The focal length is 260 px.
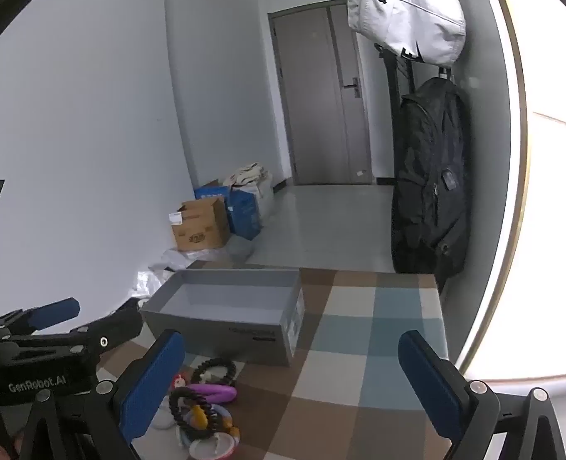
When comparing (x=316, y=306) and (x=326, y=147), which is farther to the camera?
(x=326, y=147)

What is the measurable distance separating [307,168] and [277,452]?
2680 millimetres

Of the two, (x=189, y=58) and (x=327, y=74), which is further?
(x=327, y=74)

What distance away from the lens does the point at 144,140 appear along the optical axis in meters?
1.124

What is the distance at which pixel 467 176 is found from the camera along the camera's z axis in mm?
390

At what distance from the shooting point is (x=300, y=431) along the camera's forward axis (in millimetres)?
169

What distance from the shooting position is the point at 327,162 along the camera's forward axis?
257.5 centimetres

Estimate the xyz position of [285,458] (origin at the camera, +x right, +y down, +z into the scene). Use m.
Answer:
(-0.001, 0.182, 0.145)

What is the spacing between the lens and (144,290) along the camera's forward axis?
107.8 cm

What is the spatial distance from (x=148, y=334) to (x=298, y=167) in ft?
8.409

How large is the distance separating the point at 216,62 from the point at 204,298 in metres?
1.876

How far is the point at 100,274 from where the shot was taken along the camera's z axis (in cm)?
92.1

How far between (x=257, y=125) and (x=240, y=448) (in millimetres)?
2335

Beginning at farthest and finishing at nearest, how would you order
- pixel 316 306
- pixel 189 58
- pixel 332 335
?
pixel 189 58 → pixel 316 306 → pixel 332 335

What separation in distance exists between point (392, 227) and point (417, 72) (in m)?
1.042

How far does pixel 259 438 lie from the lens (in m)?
0.166

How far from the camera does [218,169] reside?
5.718ft

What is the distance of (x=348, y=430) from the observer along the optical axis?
162mm

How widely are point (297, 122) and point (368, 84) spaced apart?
0.834m

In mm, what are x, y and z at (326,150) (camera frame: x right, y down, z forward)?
(434, -821, 2520)

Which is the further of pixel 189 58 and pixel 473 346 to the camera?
pixel 189 58

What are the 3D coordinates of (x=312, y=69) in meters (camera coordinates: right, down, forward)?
(0.269, -1.622, 2.199)

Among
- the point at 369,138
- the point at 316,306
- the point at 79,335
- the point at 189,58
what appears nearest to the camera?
the point at 79,335
